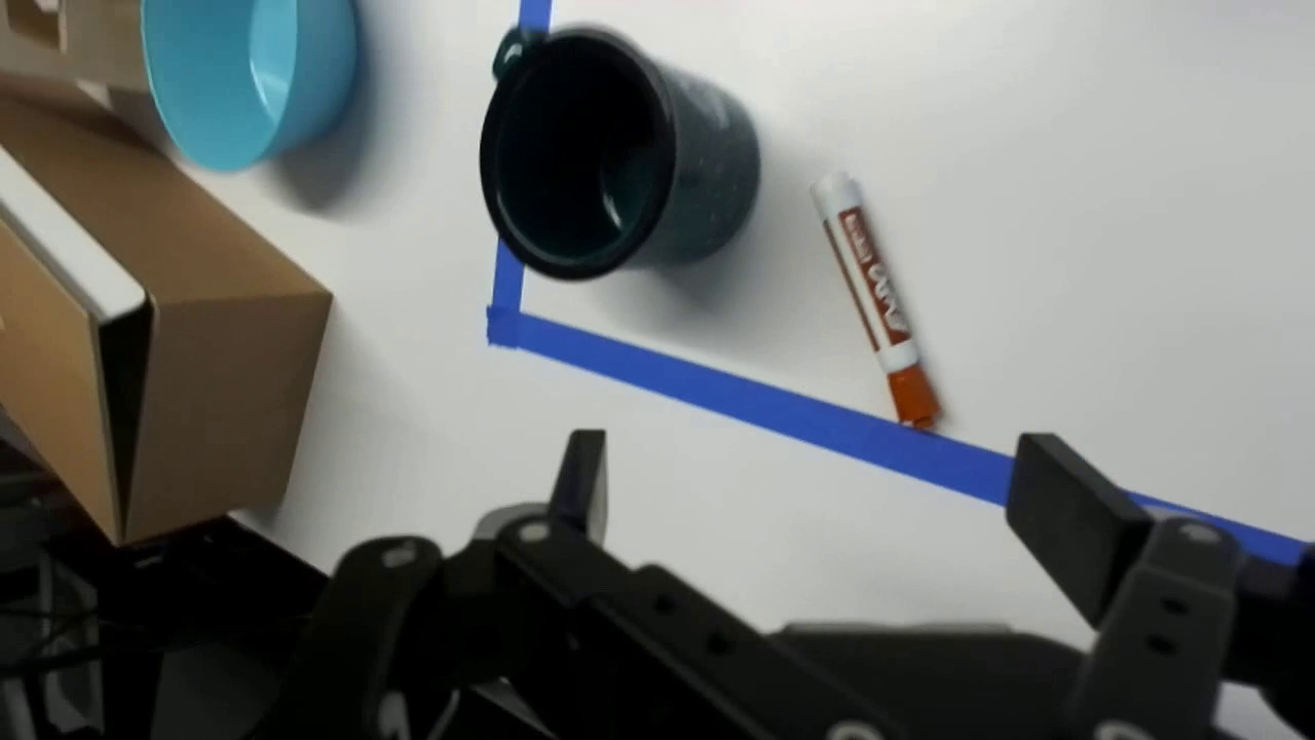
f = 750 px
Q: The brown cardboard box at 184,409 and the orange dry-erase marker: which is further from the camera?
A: The brown cardboard box
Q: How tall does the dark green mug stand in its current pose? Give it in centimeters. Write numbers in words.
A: Nine centimetres
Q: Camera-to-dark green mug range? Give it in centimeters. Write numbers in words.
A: Thirty-nine centimetres
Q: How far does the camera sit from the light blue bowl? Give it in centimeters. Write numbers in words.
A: Fifty-six centimetres
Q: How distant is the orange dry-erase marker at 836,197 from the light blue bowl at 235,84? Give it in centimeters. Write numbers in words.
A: Forty-six centimetres
